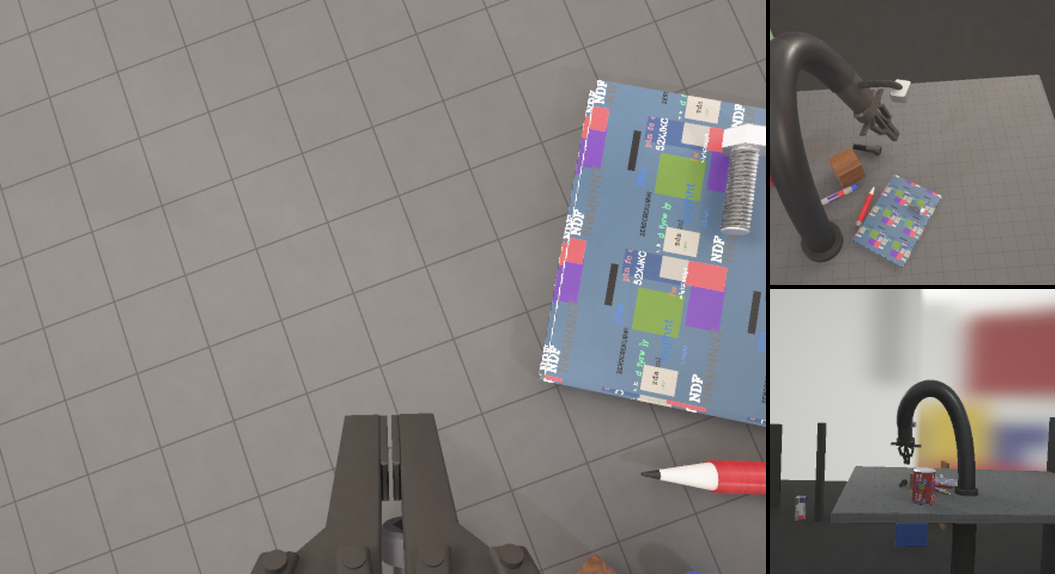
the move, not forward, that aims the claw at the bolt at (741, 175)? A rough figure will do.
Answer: right 14 centimeters, up 5 centimeters
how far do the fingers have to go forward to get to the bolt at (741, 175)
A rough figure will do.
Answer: 9 centimeters
